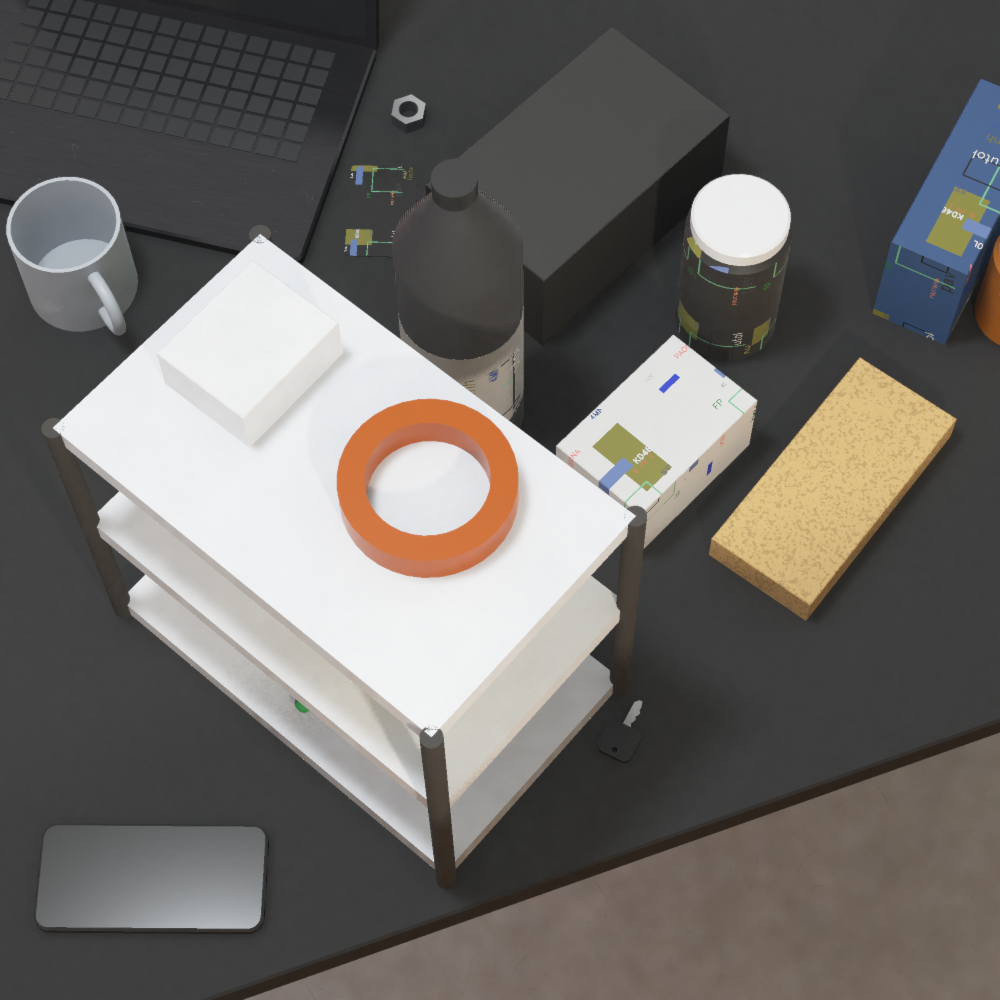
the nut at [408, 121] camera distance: 1.83 meters
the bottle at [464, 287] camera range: 1.49 meters
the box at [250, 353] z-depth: 1.38 meters
